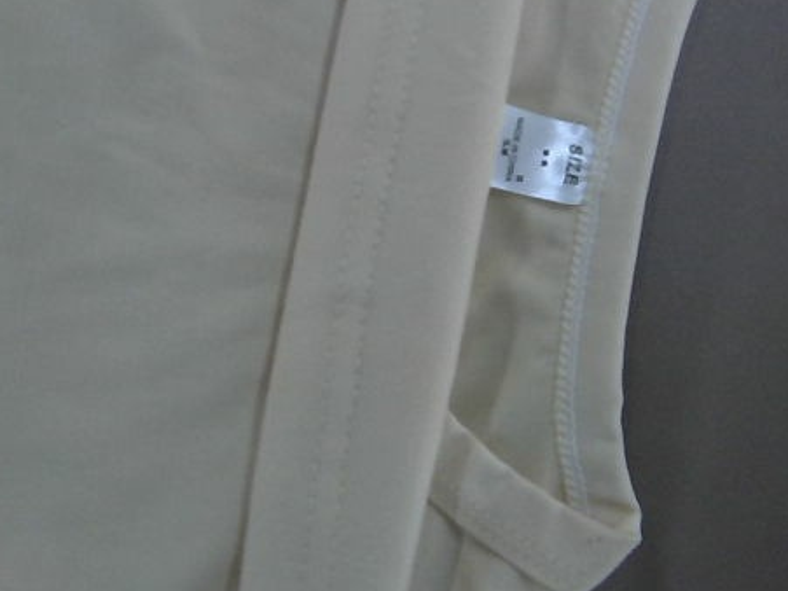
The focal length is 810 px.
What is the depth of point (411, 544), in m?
0.182
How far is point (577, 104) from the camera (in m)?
0.206
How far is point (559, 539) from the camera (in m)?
0.186
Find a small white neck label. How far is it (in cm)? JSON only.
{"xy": [542, 159], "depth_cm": 20.1}
